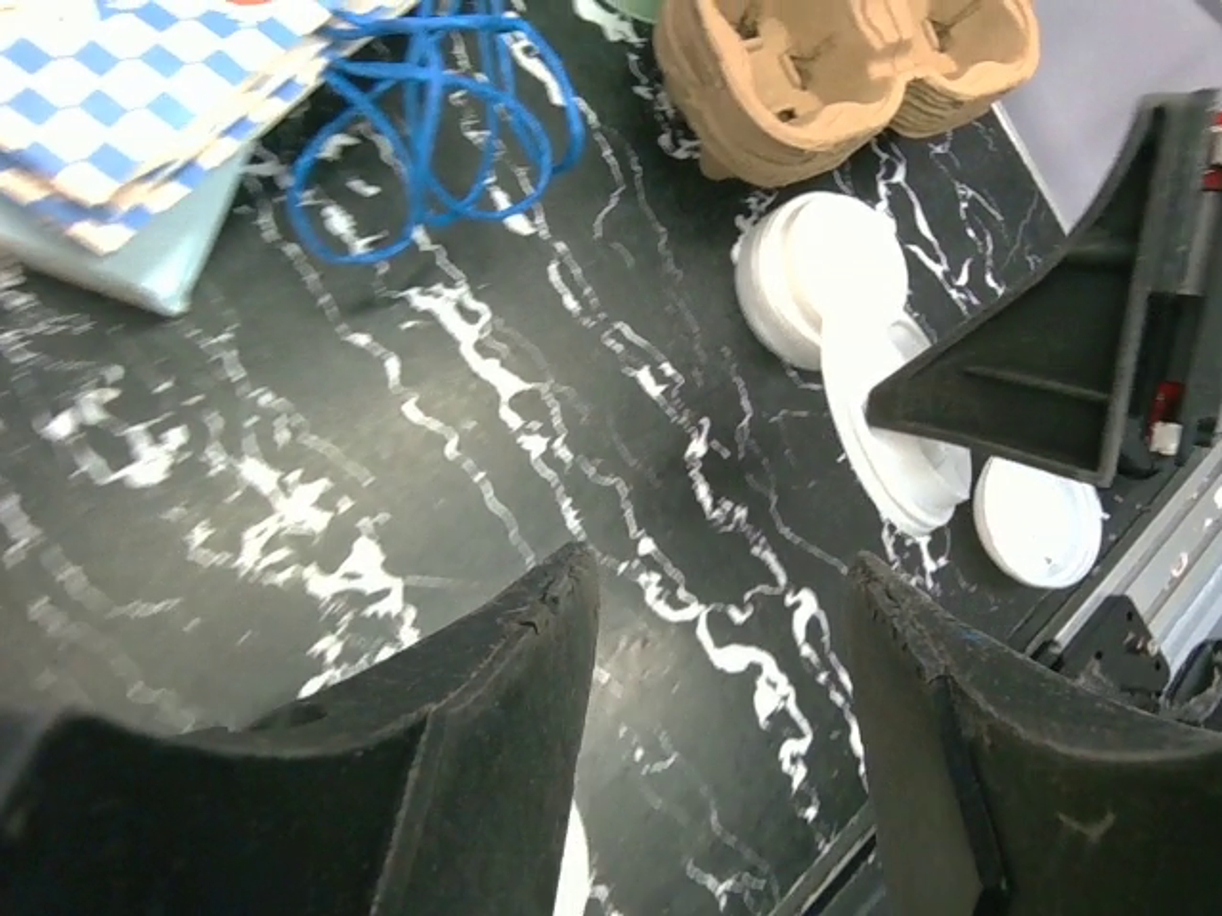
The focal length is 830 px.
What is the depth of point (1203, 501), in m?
0.597
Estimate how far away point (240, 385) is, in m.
0.321
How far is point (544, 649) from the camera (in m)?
0.106
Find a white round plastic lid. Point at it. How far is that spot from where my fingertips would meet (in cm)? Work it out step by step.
Where the fingertips would meet: at (717, 565), depth ≈ 14.9 cm
White round plastic lid: at (821, 262), depth ≈ 41.5 cm
Ahead = object depth - fingertip depth = 41.5 - 14.9 = 26.6 cm
Right of the fingertips ≈ 4.8 cm
Down from the fingertips ≈ -12.0 cm
Distance = √(ahead² + right² + down²) = √(26.6² + 4.8² + (-12.0)²) = 29.6 cm
